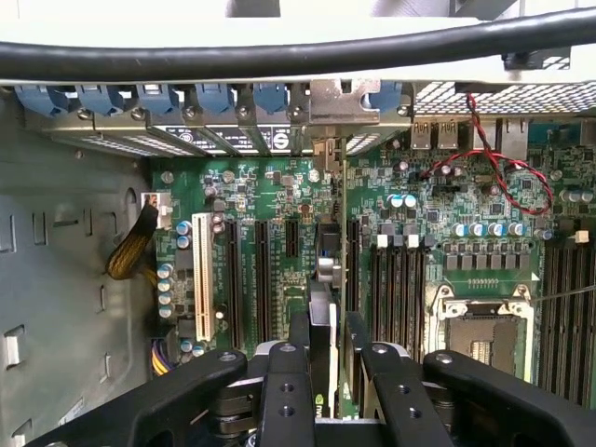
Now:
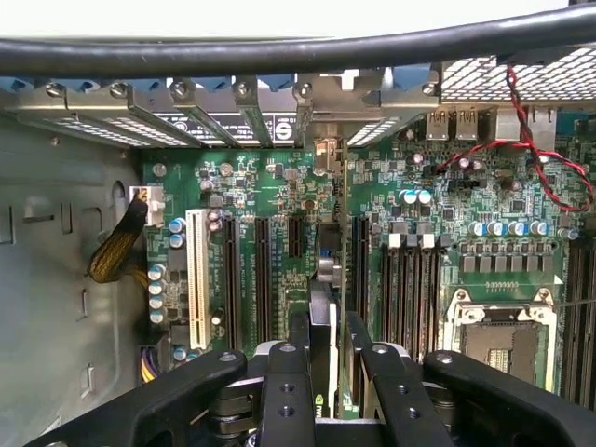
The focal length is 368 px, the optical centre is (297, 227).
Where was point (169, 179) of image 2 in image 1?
[177, 185]
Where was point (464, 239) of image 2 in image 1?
[447, 240]
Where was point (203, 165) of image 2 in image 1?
[207, 172]
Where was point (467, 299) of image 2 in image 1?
[450, 294]
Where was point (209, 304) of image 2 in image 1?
[213, 300]
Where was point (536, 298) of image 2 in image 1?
[515, 293]
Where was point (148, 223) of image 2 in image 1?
[158, 226]
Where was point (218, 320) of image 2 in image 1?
[221, 315]
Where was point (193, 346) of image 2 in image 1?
[198, 339]
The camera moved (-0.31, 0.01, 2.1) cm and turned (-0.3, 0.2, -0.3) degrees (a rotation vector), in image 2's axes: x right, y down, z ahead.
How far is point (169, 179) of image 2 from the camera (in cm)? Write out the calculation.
In image 1: (177, 185)
Lens distortion: small
Corrected for the turn = (177, 185) rotated by (0.3, -0.2, 0.3) degrees = (176, 182)
Shift in x = 176 - 169 = 7 px, too small to triangulate
Estimated depth ≈ 23.1 cm
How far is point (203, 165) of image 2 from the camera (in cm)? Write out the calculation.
In image 1: (207, 172)
Lens distortion: small
Corrected for the turn = (207, 172) rotated by (0.3, -0.2, 0.3) degrees = (206, 170)
Shift in y = 170 - 165 = 5 px, too small to triangulate
Estimated depth ≈ 23.1 cm
